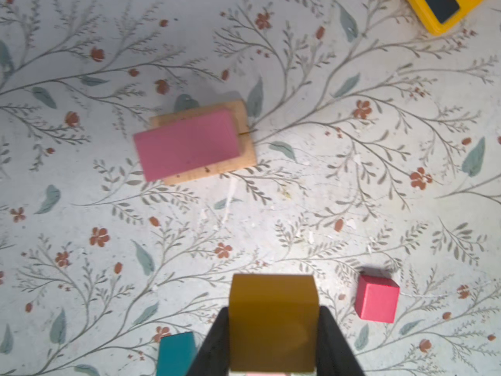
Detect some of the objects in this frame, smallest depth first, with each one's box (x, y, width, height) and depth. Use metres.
1. pink rectangular block: [134, 109, 105, 72], 0.159 m
2. light wooden block: [150, 100, 107, 85], 0.206 m
3. pink rectangular block: [355, 274, 45, 49], 0.218 m

